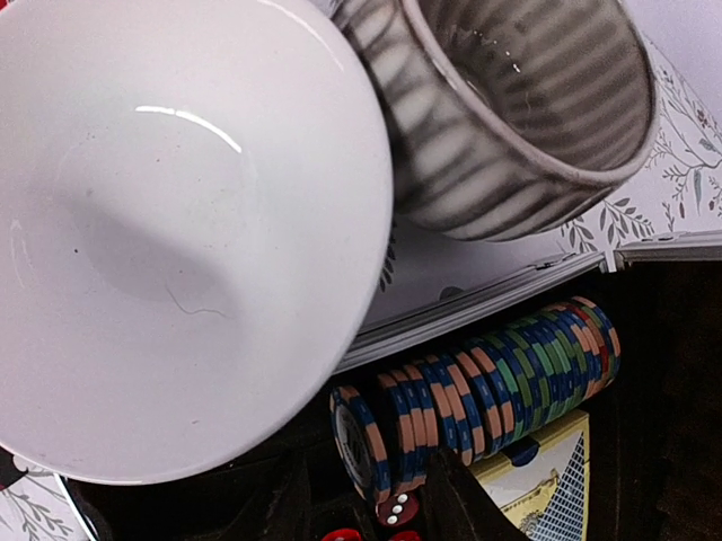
Prompt: depth from camera for the point at <190, 153>
Give it in mm. Answer in JSON.
Response: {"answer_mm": 105}

Prompt: Between the point at <194, 142> and the point at <138, 290>, how far is it in mm? Answer in JSON.
Response: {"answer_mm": 48}

Prompt: Is the point at <36, 362> further back in the scene than the point at <649, 200>? Answer in JSON.
Response: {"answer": false}

